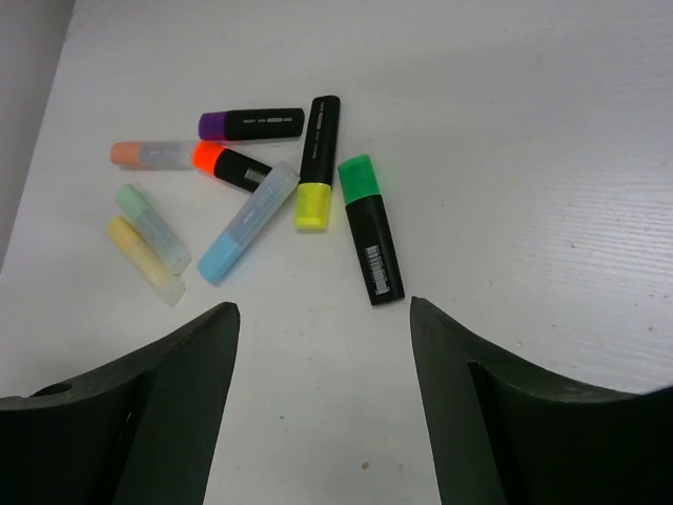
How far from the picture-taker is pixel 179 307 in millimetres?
368

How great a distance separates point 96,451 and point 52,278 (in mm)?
497

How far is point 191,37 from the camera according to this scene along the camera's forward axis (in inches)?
16.80

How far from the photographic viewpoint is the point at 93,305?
1.394ft

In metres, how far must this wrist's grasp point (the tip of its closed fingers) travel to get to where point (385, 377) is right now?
0.143

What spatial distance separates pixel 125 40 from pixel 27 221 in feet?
0.831

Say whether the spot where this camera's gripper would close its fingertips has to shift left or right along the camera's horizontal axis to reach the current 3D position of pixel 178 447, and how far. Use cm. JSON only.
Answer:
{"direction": "left", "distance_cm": 3.1}

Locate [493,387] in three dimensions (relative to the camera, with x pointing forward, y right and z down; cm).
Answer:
(7.3, 2.7, 2.3)

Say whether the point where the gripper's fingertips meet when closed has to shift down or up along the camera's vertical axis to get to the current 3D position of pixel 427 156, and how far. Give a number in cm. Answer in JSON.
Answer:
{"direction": "up", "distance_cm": 8.8}

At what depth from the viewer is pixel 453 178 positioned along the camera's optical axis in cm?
27.4

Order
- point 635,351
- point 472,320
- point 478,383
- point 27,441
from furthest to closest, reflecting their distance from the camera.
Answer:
point 472,320, point 635,351, point 478,383, point 27,441

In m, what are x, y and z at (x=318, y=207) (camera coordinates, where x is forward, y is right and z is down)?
(0.303, -0.015, -0.035)

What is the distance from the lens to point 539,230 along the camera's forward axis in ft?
0.805

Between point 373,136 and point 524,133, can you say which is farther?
point 373,136

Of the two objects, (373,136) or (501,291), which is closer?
(501,291)

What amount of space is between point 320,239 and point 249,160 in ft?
0.308

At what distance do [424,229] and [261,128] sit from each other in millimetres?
163

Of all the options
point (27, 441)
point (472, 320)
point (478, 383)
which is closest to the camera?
point (27, 441)

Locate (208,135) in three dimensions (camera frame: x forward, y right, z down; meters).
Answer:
(0.370, -0.116, -0.107)

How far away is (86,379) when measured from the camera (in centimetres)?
8.1

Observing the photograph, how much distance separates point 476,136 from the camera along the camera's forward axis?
0.893 ft

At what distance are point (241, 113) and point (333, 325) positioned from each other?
197mm

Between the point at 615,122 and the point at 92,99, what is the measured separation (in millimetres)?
534

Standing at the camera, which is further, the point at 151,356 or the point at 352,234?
the point at 352,234

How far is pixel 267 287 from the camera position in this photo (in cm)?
32.8

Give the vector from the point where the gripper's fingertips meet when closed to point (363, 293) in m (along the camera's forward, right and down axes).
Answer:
(0.141, 0.022, 0.007)

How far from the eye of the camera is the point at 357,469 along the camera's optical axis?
271 millimetres
